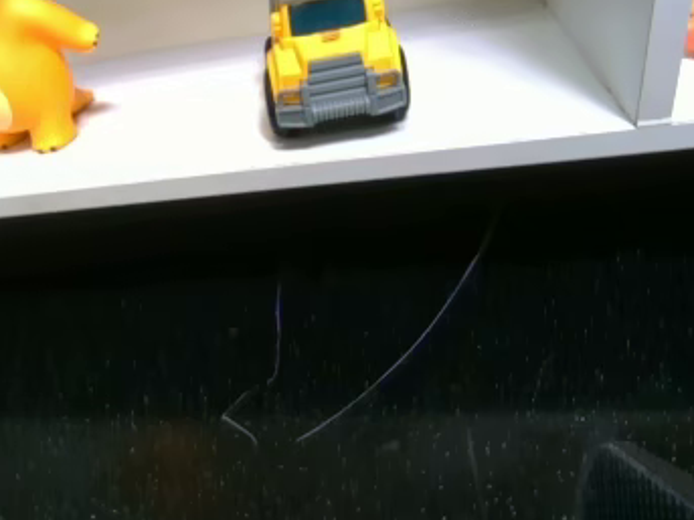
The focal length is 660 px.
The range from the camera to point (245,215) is 16.9 inches.
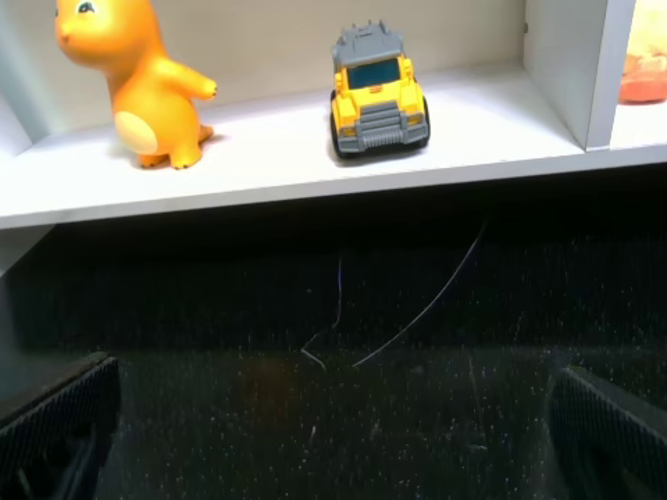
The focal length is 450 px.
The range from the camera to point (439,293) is 12.7 inches.
